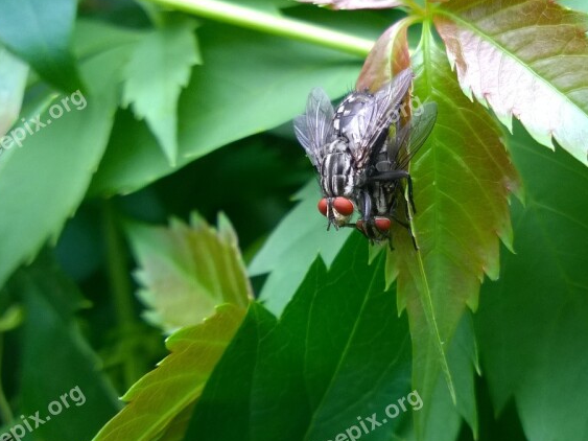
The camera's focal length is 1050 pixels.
In camera coordinates, the shadowed leaf at (161,79) has a depth of one hundred six millimetres.
The black fly at (362,153) sits ninety-one millimetres from the camera.
The depth at pixel (203,177) is one hundred twenty-five millimetres.
